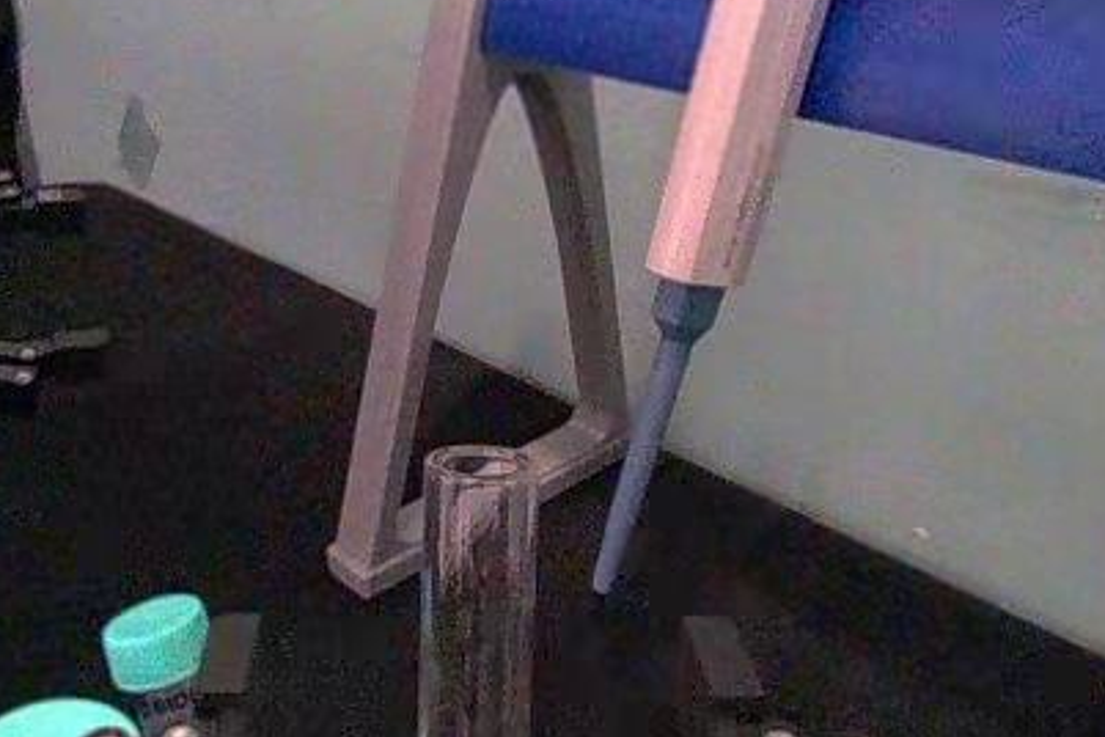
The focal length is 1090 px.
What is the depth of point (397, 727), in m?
0.364
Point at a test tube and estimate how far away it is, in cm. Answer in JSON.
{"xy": [479, 499], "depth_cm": 14.9}
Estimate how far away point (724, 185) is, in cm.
27.1
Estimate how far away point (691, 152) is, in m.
0.273
